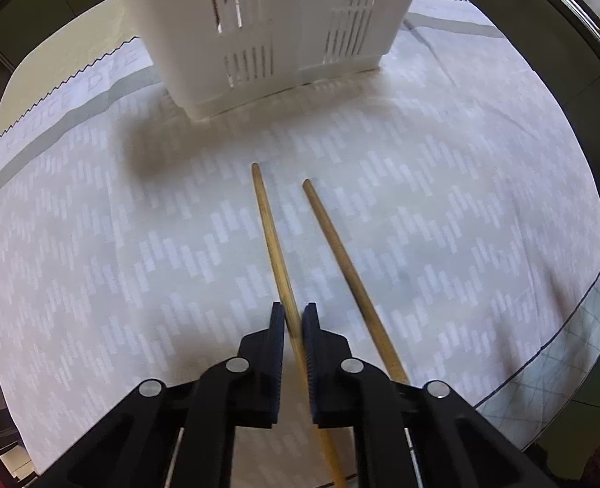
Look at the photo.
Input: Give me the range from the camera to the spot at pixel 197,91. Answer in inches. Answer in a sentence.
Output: The spot at pixel 197,91 is at a depth of 4.6 inches.
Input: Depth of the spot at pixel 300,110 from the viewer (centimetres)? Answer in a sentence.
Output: The estimated depth of the spot at pixel 300,110 from the camera is 14.7 centimetres.
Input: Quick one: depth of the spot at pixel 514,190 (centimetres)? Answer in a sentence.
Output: From where the picture was taken, the spot at pixel 514,190 is about 15.0 centimetres away.
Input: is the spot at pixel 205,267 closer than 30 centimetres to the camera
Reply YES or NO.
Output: YES.
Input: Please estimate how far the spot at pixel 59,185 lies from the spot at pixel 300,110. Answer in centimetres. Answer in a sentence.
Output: The estimated distance from the spot at pixel 300,110 to the spot at pixel 59,185 is 16.7 centimetres.
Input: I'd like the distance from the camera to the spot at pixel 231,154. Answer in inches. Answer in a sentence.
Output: The depth of the spot at pixel 231,154 is 5.5 inches.
